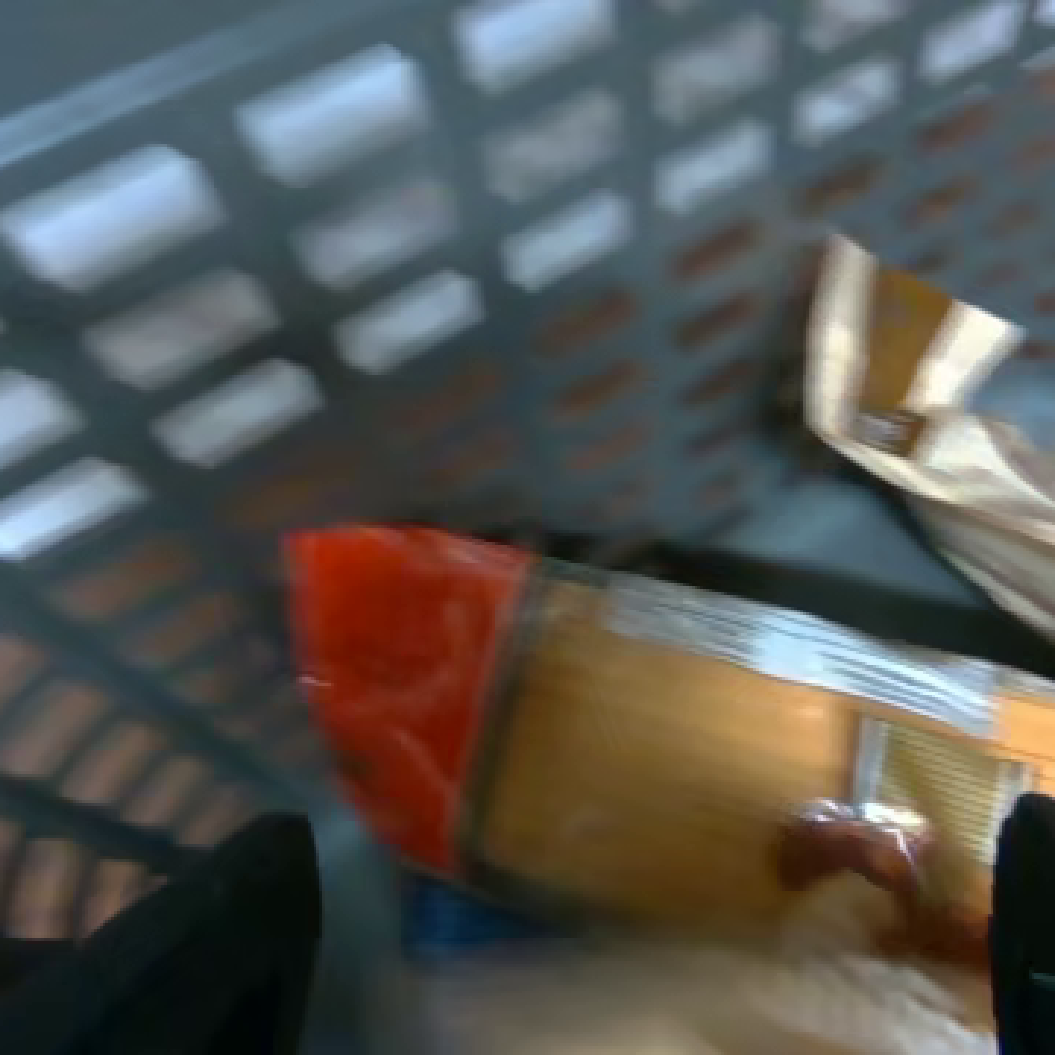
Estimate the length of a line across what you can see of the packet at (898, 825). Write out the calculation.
True span ~ 5.7 cm
Edge pixels: (872, 946), (937, 655)
Span in pixels = sqrt((937 - 872)**2 + (946 - 655)**2) = 298 px
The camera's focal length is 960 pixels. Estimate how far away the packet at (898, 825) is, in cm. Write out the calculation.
Distance = focal length * true span / span in pixels = 960 * 5.7 / 298 = 18.4 cm
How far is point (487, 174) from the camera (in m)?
0.164
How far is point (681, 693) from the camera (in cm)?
18.5
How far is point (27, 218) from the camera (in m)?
0.122
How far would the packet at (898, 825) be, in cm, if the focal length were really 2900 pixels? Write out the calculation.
Distance = focal length * true span / span in pixels = 2900 * 5.7 / 298 = 55.5 cm
